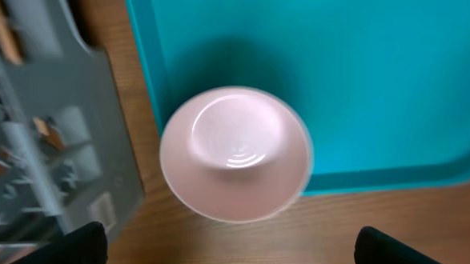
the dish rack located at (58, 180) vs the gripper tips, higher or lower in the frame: higher
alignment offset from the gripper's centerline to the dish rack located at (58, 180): left 0.116 meters; down 0.025 meters
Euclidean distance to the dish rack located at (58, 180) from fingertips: 0.140 meters
